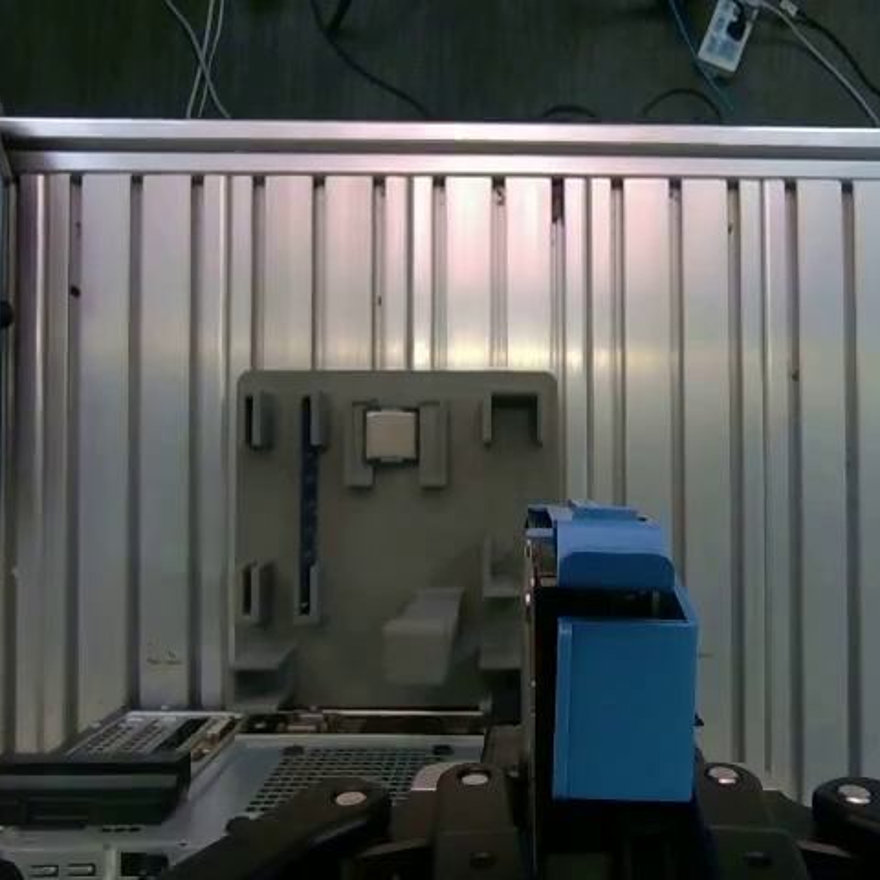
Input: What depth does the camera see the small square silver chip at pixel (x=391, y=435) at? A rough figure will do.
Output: 18 inches.
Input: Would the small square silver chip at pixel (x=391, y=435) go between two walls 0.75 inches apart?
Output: Nope.
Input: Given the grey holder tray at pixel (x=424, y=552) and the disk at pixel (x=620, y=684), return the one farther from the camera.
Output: The grey holder tray.
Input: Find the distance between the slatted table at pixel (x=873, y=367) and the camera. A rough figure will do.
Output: 20 inches.
